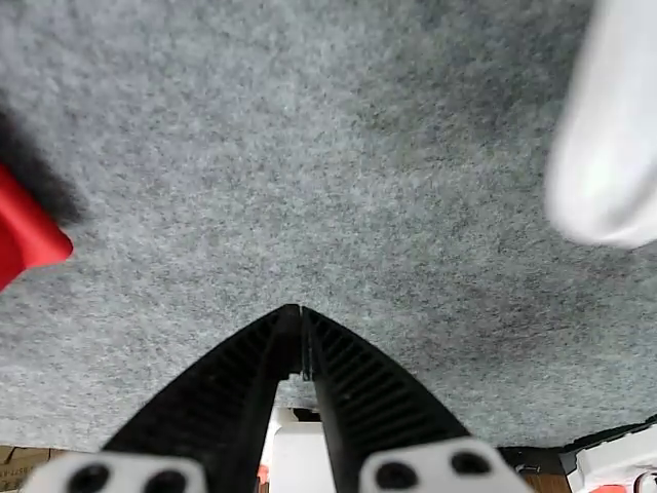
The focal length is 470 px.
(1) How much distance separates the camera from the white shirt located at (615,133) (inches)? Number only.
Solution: 5.7
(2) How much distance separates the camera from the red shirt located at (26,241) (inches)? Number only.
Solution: 6.1
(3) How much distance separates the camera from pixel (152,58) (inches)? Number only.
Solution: 5.1
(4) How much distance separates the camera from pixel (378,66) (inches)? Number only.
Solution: 5.2
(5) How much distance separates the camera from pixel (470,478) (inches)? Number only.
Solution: 2.8
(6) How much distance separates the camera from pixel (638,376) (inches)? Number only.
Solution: 9.5
